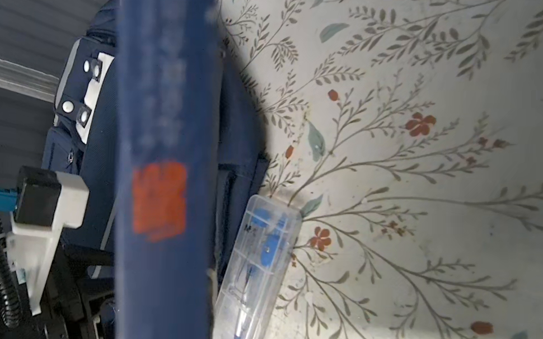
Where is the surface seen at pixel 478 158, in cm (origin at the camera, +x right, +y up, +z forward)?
(9.9, 0.5, 23.2)

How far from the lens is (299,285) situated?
28.6 centimetres

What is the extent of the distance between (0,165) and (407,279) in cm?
84.2

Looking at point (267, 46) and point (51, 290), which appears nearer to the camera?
point (51, 290)

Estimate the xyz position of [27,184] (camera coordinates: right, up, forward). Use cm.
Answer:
(-15.2, -0.9, 20.7)

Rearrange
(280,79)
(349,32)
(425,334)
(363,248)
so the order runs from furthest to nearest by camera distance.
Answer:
(280,79), (349,32), (363,248), (425,334)

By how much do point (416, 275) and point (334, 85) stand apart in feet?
0.43

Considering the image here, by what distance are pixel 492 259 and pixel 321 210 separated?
0.315 feet

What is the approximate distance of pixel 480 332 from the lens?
0.22 metres

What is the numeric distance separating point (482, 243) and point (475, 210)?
0.051 feet

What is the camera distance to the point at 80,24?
2.233 feet

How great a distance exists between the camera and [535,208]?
0.701 ft

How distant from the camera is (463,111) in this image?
0.787 ft

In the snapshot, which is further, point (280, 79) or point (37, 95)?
point (37, 95)

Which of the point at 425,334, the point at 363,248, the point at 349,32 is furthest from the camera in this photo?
the point at 349,32

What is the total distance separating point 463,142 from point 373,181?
50mm

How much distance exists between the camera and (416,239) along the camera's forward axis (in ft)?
0.80

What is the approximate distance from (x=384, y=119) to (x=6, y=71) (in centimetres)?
85.7

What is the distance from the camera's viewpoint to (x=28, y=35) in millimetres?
680

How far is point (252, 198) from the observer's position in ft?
1.01

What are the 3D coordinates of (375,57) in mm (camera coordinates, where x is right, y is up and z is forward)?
(63, 69, 279)

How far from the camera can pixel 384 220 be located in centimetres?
25.6

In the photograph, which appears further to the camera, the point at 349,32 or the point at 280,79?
the point at 280,79
